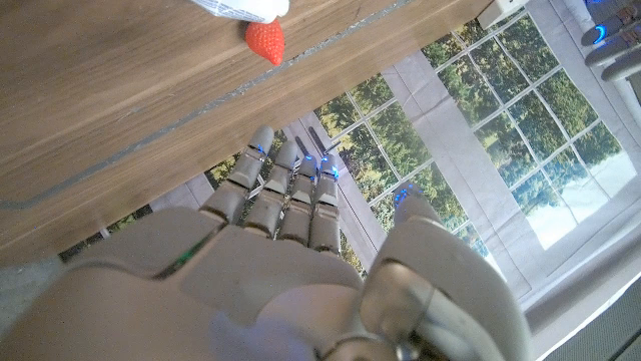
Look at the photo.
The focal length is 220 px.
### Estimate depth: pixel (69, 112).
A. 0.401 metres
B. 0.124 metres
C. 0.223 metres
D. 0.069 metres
C.

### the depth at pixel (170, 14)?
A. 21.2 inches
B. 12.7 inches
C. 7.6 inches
C.

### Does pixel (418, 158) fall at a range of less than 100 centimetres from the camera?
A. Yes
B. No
A.

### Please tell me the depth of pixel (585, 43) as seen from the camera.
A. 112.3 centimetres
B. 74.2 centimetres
B.

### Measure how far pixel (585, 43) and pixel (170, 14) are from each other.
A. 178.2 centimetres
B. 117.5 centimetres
B.

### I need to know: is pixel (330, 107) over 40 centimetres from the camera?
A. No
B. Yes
B.

